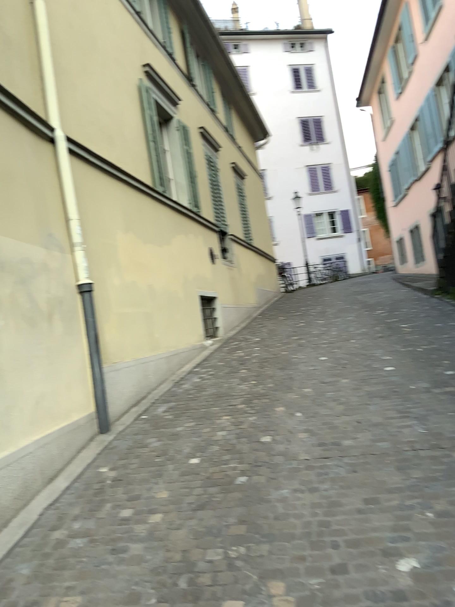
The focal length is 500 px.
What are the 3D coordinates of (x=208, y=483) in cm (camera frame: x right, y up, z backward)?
(-13, -120, -332)

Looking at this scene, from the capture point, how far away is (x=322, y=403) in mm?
4699

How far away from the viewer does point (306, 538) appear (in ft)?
8.38

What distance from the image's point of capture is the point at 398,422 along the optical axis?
3.98 metres

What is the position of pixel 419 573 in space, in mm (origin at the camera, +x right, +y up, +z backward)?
(827, -1178, -2184)

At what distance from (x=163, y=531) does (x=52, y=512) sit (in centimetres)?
88

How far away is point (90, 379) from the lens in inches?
186

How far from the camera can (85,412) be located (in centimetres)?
446

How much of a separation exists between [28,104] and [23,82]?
19cm

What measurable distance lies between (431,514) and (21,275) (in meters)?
3.12

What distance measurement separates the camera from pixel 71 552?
2.71 m

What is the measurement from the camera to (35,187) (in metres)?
4.25

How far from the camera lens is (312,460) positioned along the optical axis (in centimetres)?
349

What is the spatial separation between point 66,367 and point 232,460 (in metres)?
1.63

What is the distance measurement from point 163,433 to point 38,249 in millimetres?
1894

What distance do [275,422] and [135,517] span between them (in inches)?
66.4

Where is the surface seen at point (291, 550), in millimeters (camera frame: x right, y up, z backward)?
(309, -1215, -2469)

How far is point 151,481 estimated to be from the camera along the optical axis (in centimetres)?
347
